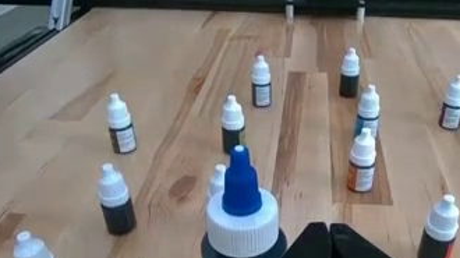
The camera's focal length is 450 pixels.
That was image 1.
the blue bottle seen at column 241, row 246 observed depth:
6.6 inches.
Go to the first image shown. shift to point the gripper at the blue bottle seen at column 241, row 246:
Left: 1.1 inches, down: 1.2 inches.
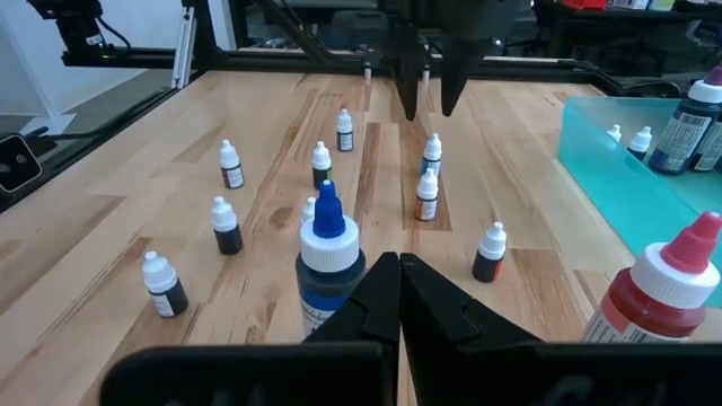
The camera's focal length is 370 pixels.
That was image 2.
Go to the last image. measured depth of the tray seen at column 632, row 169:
11.7 inches.
